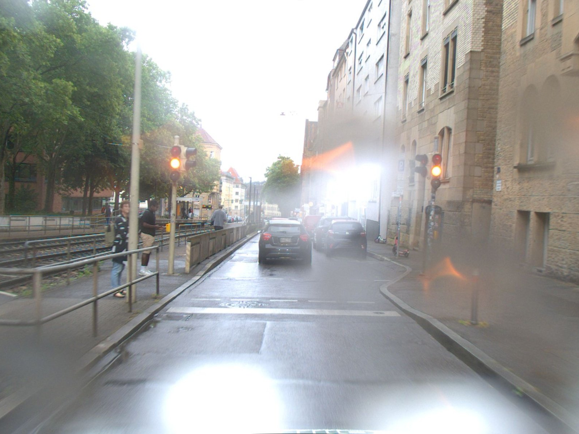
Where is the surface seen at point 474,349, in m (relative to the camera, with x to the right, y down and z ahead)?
(1.93, 1.31, 6.06)

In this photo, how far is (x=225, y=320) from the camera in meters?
7.87

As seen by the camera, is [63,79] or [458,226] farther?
[63,79]

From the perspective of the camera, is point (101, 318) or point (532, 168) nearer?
point (101, 318)

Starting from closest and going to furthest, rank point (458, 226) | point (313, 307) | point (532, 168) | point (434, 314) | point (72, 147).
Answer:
point (434, 314)
point (313, 307)
point (532, 168)
point (458, 226)
point (72, 147)

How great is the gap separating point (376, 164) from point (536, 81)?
78.5 feet

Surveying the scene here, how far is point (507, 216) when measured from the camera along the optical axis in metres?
16.7

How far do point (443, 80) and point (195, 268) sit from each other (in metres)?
14.5

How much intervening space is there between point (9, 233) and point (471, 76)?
843 inches

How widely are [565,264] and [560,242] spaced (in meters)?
0.59

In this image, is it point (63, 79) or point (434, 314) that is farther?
point (63, 79)

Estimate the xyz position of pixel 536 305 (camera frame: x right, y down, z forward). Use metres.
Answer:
(3.76, 1.29, 8.86)

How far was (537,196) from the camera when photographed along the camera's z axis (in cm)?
1487

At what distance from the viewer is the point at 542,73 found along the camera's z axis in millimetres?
14905

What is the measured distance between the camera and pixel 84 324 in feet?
22.3

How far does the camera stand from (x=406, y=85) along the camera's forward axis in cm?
3172

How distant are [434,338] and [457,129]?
16.2 m

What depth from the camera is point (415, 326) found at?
298 inches

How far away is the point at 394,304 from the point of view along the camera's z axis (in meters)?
9.57

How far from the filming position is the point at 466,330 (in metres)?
7.13

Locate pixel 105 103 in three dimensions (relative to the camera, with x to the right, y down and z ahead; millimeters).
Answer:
(-13223, -7785, 42119)

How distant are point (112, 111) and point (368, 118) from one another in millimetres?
18872

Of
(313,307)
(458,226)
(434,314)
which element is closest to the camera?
(434,314)
